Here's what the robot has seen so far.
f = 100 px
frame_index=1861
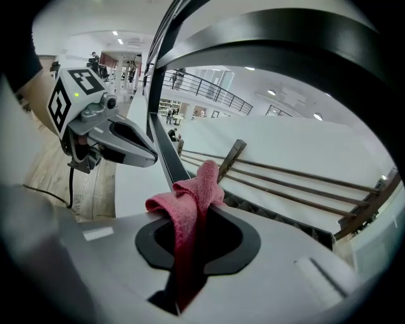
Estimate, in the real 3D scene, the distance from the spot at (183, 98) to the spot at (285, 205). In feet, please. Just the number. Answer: 14.6
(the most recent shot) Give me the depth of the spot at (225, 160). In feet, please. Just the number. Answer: 5.3
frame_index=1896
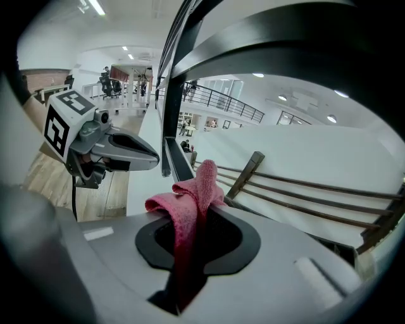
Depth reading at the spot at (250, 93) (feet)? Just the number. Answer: 14.6
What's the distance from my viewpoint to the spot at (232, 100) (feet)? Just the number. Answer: 14.7
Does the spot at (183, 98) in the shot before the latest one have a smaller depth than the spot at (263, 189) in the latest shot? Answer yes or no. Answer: no
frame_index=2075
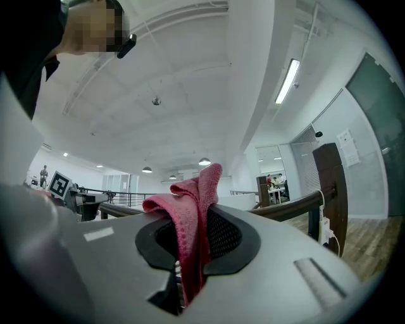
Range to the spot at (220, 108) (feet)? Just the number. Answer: 8.8
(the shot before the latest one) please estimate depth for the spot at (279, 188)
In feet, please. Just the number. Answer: 3.3
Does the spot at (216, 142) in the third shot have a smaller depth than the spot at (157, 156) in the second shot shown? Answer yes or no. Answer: no
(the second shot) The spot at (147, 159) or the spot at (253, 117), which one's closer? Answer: spot at (147, 159)
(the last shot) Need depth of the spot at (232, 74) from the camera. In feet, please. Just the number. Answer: 4.8
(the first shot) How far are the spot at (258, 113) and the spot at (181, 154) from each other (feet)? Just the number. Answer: 20.0
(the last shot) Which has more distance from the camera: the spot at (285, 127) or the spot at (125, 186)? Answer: spot at (125, 186)
